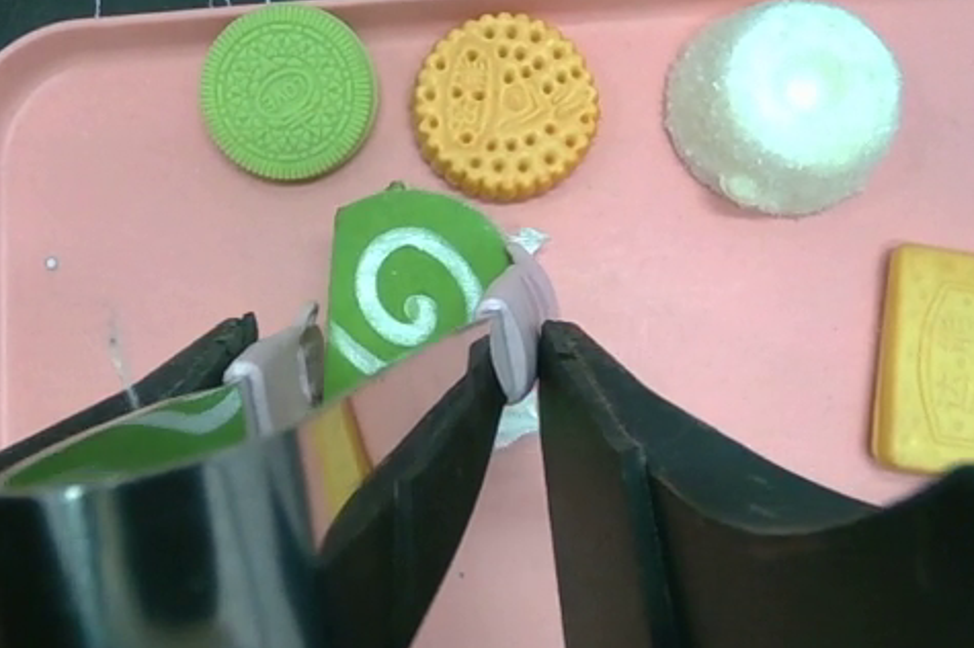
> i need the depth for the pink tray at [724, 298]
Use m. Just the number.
0.228
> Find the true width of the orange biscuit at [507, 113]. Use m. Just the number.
0.048
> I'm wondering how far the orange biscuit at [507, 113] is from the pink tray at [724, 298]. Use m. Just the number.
0.073
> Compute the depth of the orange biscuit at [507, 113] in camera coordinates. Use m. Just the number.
0.227
